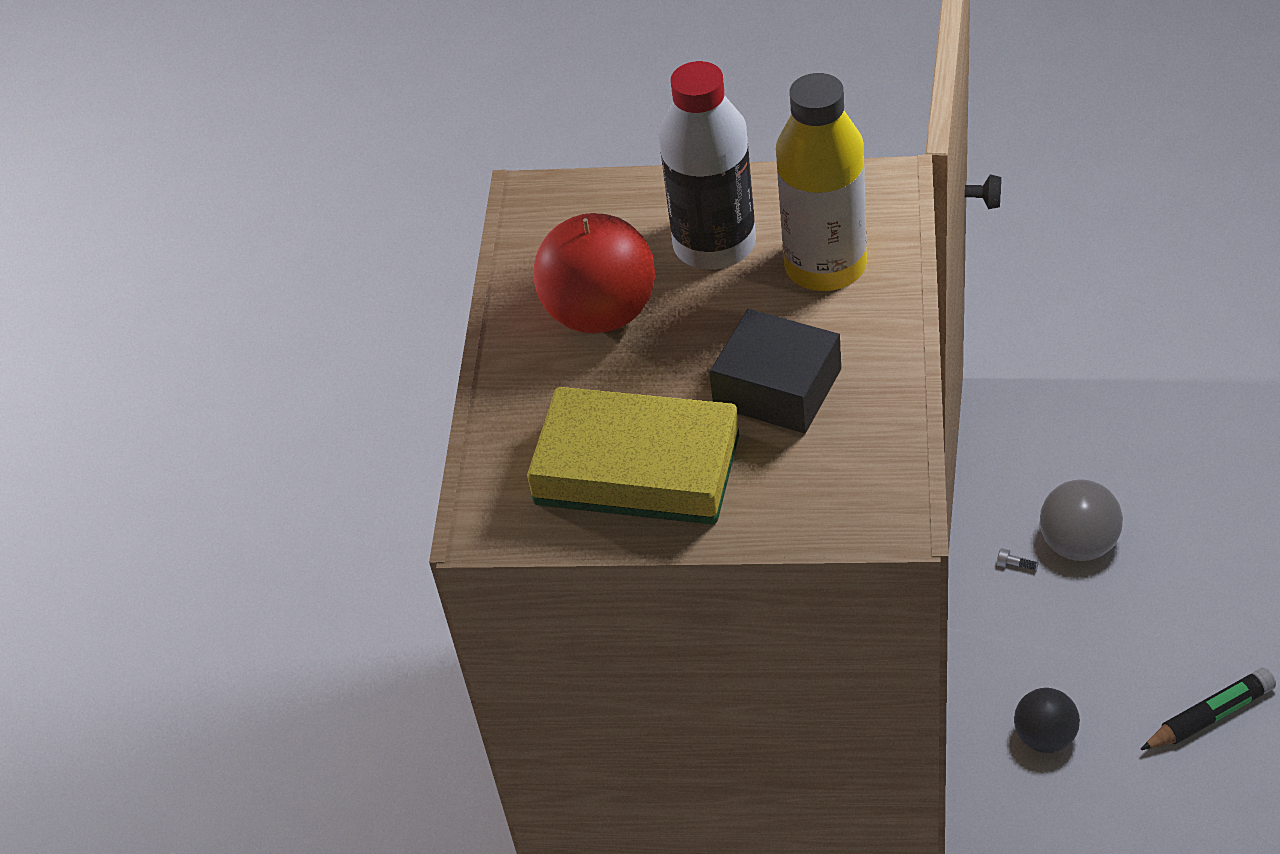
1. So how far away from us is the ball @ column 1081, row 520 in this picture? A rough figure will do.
1.7 metres.
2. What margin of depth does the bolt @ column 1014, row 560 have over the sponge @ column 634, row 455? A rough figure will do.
0.6 metres.
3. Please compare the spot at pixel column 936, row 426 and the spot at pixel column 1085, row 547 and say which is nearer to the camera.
The spot at pixel column 936, row 426.
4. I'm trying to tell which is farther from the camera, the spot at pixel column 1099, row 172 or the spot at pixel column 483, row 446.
The spot at pixel column 1099, row 172.
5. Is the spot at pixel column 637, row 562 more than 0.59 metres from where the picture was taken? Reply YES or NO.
YES.
